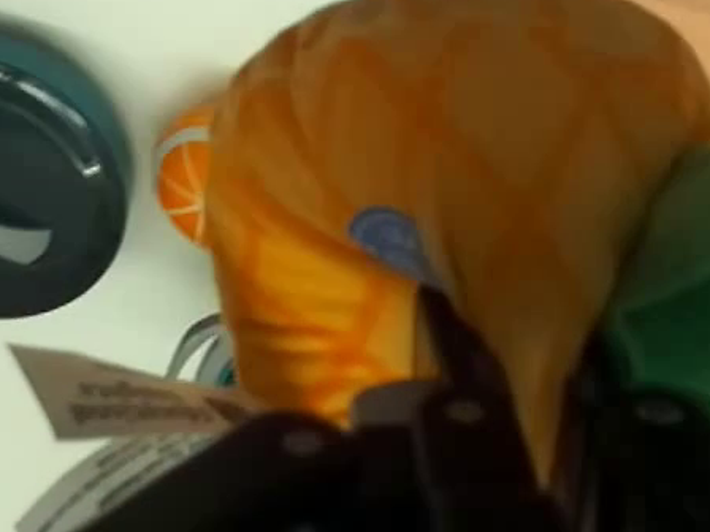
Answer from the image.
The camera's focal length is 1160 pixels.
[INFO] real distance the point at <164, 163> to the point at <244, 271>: 247 millimeters
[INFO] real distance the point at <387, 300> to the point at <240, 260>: 24 millimeters
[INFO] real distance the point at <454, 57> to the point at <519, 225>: 27 millimeters
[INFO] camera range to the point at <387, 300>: 164 millimeters
